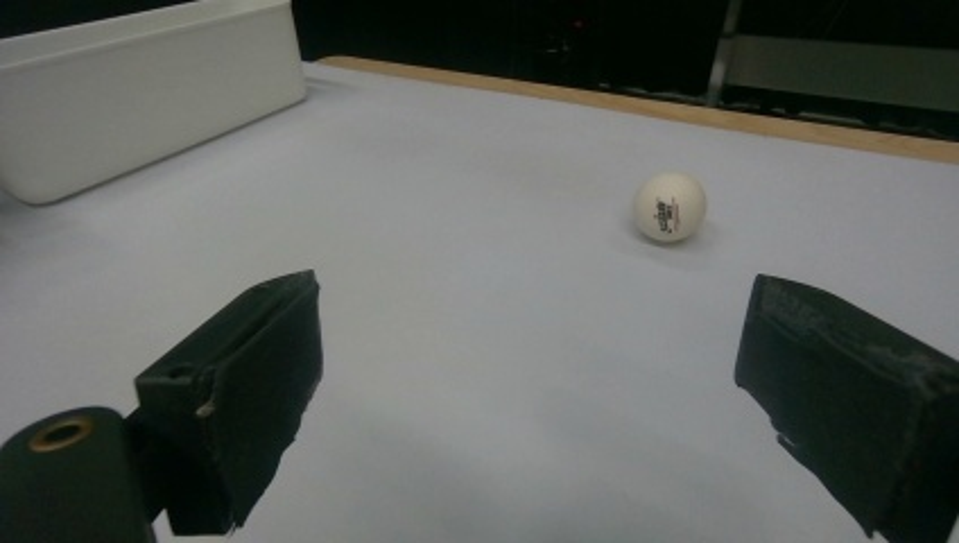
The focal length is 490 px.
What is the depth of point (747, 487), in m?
0.177
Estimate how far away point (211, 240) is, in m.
0.319
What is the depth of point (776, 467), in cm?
18.2
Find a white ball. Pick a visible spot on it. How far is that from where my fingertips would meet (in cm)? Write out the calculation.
Where the fingertips would meet: pixel (517, 299), depth ~ 11.2 cm
White ball: pixel (670, 197), depth ~ 26.8 cm
Ahead = object depth - fingertip depth = 26.8 - 11.2 = 15.6 cm
Right of the fingertips ~ 9.6 cm
Down from the fingertips ~ -4.6 cm
Total distance = sqrt(ahead**2 + right**2 + down**2) = sqrt(15.6**2 + 9.6**2 + (-4.6)**2) = 18.9 cm
